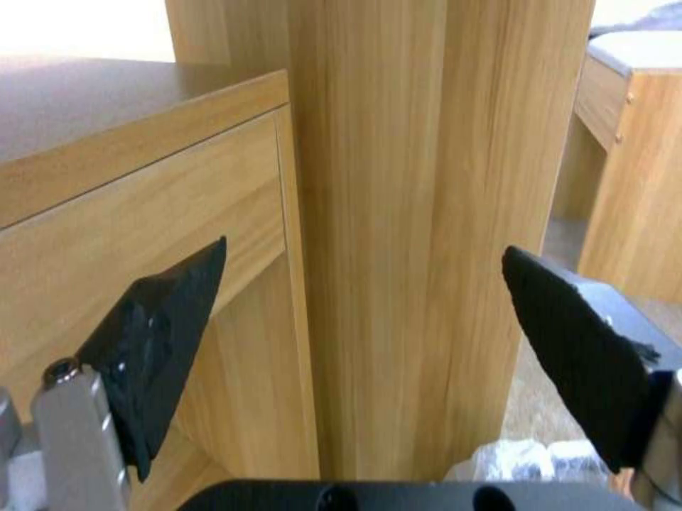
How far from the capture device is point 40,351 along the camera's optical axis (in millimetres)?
145

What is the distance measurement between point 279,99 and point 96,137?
0.397 feet

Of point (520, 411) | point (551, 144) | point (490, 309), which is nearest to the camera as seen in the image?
point (551, 144)

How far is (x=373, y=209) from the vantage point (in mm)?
384

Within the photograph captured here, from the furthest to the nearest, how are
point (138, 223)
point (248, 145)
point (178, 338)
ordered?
point (248, 145) > point (138, 223) > point (178, 338)

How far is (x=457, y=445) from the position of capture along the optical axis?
1.446 ft

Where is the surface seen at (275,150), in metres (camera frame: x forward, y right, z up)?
(0.247, -0.047, 0.059)

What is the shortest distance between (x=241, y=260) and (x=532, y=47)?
0.25 meters

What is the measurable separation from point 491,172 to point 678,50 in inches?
27.84

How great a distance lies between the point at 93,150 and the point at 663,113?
3.203ft

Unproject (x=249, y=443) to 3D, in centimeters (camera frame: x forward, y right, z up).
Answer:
(43.9, -11.6, -17.7)

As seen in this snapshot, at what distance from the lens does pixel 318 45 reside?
34.6 centimetres

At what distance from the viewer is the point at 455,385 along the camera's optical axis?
409mm

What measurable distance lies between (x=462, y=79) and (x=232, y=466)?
45.0 cm

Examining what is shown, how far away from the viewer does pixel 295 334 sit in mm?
366

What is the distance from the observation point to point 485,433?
0.42 metres

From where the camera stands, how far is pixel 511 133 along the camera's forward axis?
11.38 inches

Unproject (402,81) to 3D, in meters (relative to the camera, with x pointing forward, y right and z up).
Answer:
(0.318, 0.057, 0.124)

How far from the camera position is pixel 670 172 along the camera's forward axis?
73.8 cm

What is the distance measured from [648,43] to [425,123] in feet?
2.40

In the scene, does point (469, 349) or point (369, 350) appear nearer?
point (469, 349)

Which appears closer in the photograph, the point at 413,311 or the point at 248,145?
the point at 248,145
